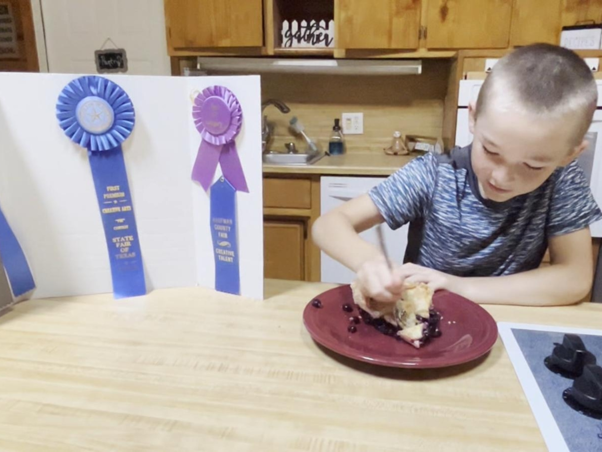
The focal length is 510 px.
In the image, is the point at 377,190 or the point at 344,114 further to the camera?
the point at 344,114

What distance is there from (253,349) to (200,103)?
0.39 m

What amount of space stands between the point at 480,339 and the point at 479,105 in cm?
37

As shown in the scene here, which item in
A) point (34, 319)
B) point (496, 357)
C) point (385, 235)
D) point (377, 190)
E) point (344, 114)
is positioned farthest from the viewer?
point (344, 114)

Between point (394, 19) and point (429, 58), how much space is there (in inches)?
15.9

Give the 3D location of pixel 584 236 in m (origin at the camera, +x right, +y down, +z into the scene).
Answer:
(0.53, 0.02, 0.93)

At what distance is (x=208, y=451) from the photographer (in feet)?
1.61

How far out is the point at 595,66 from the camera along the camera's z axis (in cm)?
199

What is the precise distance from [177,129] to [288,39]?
74.4 inches

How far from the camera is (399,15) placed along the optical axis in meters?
2.27

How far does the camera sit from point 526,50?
79 cm

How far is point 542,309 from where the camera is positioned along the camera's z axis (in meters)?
0.81

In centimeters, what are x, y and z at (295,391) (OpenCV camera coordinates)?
(-1, 19, 58)

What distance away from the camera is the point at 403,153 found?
2.66 metres

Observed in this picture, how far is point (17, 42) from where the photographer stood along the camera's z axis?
119 inches

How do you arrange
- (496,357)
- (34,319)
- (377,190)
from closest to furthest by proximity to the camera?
(496,357) → (34,319) → (377,190)

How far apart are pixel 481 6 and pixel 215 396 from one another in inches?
84.3

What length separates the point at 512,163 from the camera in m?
0.74

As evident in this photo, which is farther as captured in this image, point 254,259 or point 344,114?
point 344,114

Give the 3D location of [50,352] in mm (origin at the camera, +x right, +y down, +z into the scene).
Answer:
(-327, 165, 680)

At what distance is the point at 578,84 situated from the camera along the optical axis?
733 millimetres

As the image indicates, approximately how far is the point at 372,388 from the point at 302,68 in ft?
7.15

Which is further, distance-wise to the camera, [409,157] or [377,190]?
[409,157]
